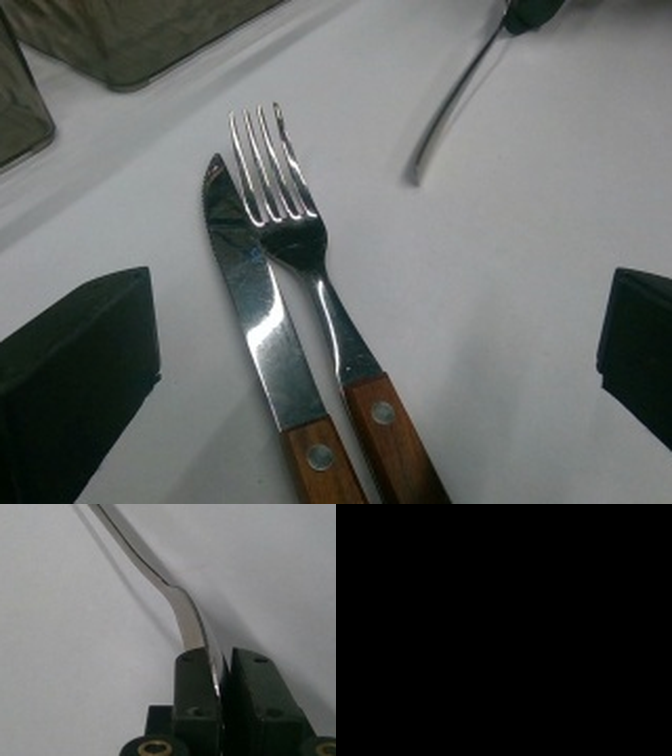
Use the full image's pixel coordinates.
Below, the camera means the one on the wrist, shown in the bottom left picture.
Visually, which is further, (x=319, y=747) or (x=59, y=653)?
(x=59, y=653)

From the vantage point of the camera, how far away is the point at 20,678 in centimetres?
12.6

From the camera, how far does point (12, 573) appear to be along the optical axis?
14.0 cm

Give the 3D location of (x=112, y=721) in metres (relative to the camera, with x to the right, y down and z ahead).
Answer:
(-0.015, 0.025, 0.116)

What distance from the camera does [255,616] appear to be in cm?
11.8

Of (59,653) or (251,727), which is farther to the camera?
(59,653)

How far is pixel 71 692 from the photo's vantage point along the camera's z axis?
0.121 meters

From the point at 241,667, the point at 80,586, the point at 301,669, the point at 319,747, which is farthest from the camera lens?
the point at 80,586

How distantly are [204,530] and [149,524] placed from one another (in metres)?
0.018

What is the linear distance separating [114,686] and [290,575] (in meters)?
0.059

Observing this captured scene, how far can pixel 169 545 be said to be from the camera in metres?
0.132

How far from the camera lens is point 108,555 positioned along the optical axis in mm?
135

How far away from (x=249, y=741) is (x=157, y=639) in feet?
0.173

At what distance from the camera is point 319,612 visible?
4.51 inches

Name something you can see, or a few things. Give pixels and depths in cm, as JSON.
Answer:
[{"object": "utensil", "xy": [137, 553], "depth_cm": 13.3}]

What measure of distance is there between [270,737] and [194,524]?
3.21 inches

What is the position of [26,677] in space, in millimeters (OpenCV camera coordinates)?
(-42, 14, 126)

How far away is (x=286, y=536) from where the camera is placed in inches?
4.91
